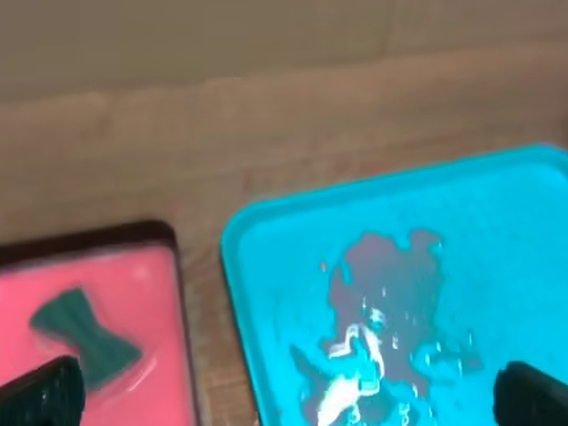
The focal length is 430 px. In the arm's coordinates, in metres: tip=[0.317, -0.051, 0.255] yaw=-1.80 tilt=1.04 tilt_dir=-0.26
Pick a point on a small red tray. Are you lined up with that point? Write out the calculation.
Small red tray: at (1, 307)
Going straight down, the gripper lands: below the picture
Gap right in the picture: about -0.232 m
Gap up in the picture: about 0.118 m
Picture right, in the arm's axes = (cos(yaw), sin(yaw)) = (cos(-1.80), sin(-1.80)) = (-0.227, -0.974)
Picture up, in the arm's axes = (-sin(yaw), cos(yaw)) = (0.974, -0.227)
Move = gap right * picture right + gap up * picture up = -0.232 * (-0.227, -0.974) + 0.118 * (0.974, -0.227) = (0.168, 0.199) m
Target = tip + move = (0.317, -0.051) + (0.168, 0.199) = (0.485, 0.148) m
Length of the move = sqrt(0.168^2 + 0.199^2) = 0.260 m
Lined up (within 0.02 m)? 0.260 >= 0.02, so no
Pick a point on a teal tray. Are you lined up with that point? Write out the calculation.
Teal tray: at (551, 281)
Going straight down, the gripper lands: below the picture
Gap right in the picture: about 0.265 m
Gap up in the picture: about 0.158 m
Picture right, in the arm's axes = (cos(yaw), sin(yaw)) = (cos(-1.80), sin(-1.80)) = (-0.227, -0.974)
Picture up, in the arm's axes = (-sin(yaw), cos(yaw)) = (0.974, -0.227)
Move = gap right * picture right + gap up * picture up = 0.265 * (-0.227, -0.974) + 0.158 * (0.974, -0.227) = (0.094, -0.294) m
Target = tip + move = (0.317, -0.051) + (0.094, -0.294) = (0.411, -0.345) m
Length of the move = sqrt(0.094^2 + (-0.294)^2) = 0.309 m
Lined up (within 0.02 m)? 0.309 >= 0.02, so no
